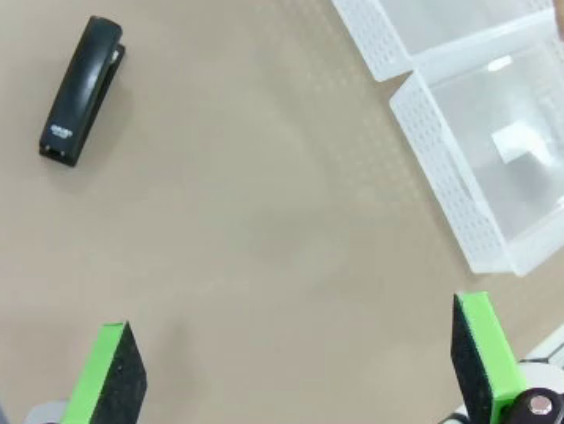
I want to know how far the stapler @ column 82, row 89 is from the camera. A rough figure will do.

42 centimeters

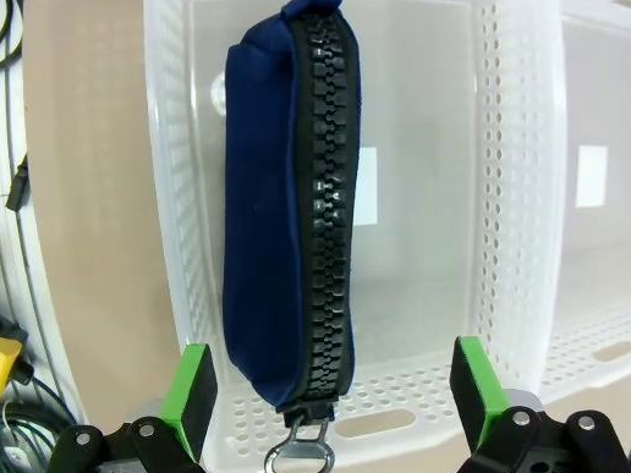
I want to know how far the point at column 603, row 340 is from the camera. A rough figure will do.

32 centimeters

